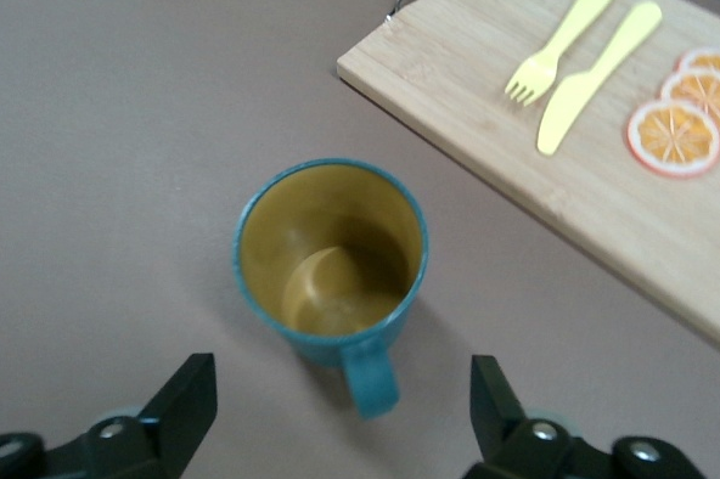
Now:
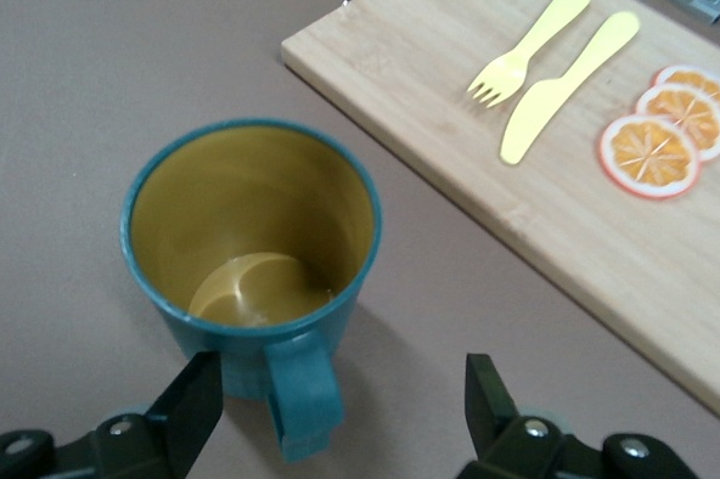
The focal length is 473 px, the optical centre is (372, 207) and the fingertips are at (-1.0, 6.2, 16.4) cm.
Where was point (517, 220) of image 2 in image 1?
[555, 204]
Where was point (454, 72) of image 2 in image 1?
[491, 74]
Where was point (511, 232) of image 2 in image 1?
[550, 215]
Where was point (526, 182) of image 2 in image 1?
[561, 170]
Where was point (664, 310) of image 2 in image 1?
[690, 274]
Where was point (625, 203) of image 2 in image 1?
[653, 182]
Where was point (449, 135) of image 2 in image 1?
[490, 132]
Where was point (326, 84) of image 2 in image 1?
[379, 94]
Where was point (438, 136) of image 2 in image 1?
[480, 134]
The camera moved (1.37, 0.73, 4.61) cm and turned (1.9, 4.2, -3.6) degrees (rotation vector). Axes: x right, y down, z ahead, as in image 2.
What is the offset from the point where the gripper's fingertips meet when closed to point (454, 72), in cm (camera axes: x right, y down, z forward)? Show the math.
Match in image 1: (491, 74)
Lens distortion: small
Corrected for the turn = (491, 74) rotated by (-1.9, -4.2, 3.6) degrees = (461, 99)
Disparity in y = 99 − 72 = 27 px
Pixels from centre = 99 − 207 = -108 px
Depth = (focal length × move down − pixels from centre × move ahead) / disparity = (473 × 0.73 − (-108) × 4.61) / 27 = (345.29 − (-497.88)) / 27 = 843.17 / 27 = 31.2 cm
Right of the camera = (x − centre x) × depth / focal length = (454 − 372) × 31.2 / 473 = 5.4 cm
Down from the camera = (y − centre y) × depth / focal length = (72 − 207) × 31.2 / 473 = -8.9 cm
From the fingertips = (right, down, depth) − fingertips = (5.4, -8.9, 31.2) − (-1.0, 6.2, 16.4) = (6.4, -15.1, 14.8) cm
Between the fingers? no
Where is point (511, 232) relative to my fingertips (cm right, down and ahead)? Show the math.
Match in image 1: (550, 215)
Lens distortion: small
Corrected for the turn = (550, 215) rotated by (-1.9, -4.2, 3.6) degrees = (510, 240)
Disparity in y = 240 − 232 = 8 px, too small to triangulate
Estimated depth ≈ 25.8 cm
Right of the camera = (x − centre x) × depth / focal length = (511 − 372) × 25.8 / 473 = 7.6 cm
Down from the camera = (y − centre y) × depth / focal length = (232 − 207) × 25.8 / 473 = 1.4 cm
From the fingertips = (right, down, depth) − fingertips = (7.6, 1.4, 25.8) − (-1.0, 6.2, 16.4) = (8.6, -4.8, 9.4) cm
Between the fingers? no
